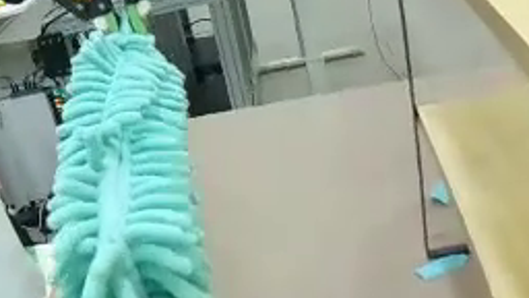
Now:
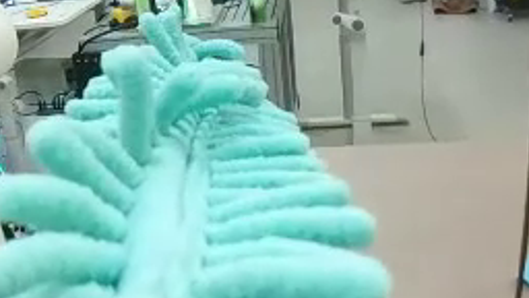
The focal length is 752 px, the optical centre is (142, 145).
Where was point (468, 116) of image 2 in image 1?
[419, 38]
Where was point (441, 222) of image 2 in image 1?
[374, 154]
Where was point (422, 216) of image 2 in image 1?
[358, 151]
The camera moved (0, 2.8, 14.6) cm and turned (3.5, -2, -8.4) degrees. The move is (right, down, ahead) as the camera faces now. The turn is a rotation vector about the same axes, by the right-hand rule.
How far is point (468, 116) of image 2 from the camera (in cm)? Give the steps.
Match in image 1: (419, 38)
Lens distortion: too large to triangulate
Depth: about 299.6 cm
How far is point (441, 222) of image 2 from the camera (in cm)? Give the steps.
Match in image 1: (374, 154)
Lens distortion: too large to triangulate
Depth: about 70.7 cm
